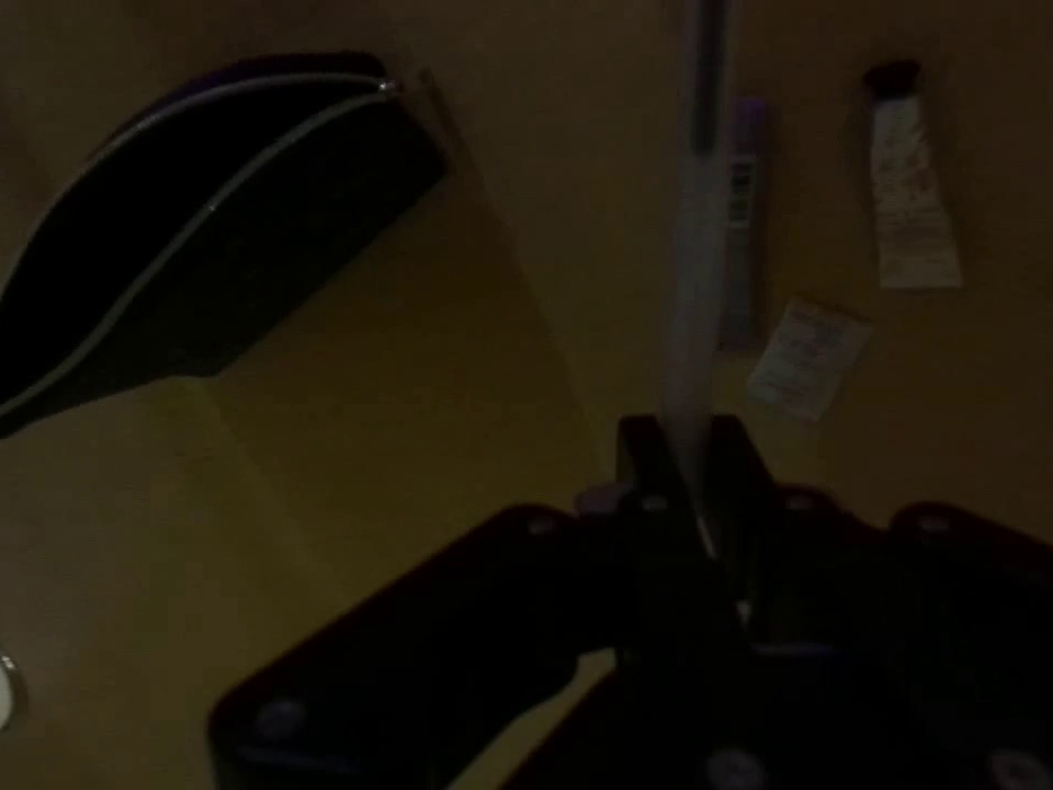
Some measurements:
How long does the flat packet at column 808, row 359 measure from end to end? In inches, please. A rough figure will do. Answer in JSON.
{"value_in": 2}
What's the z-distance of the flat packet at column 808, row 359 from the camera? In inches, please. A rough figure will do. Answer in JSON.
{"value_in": 12}
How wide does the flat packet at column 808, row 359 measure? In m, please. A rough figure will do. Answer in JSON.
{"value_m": 0.03}
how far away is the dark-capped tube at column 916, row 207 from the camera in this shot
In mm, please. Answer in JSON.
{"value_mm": 283}
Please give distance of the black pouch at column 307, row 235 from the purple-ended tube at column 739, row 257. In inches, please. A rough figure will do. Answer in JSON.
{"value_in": 6}
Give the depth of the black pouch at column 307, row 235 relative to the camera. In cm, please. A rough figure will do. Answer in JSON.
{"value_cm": 28}
